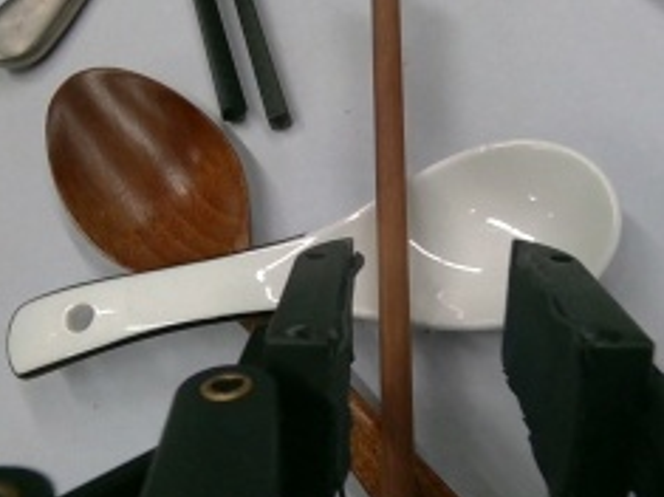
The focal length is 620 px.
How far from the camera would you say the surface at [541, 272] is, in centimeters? 8.2 centimeters
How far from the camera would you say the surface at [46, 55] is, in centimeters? 19.1 centimeters
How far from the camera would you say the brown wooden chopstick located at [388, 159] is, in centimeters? 13.3 centimeters
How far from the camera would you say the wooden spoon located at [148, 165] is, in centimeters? 15.1 centimeters
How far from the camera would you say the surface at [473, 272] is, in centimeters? 13.4 centimeters
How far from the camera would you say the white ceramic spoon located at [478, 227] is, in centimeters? 13.7 centimeters
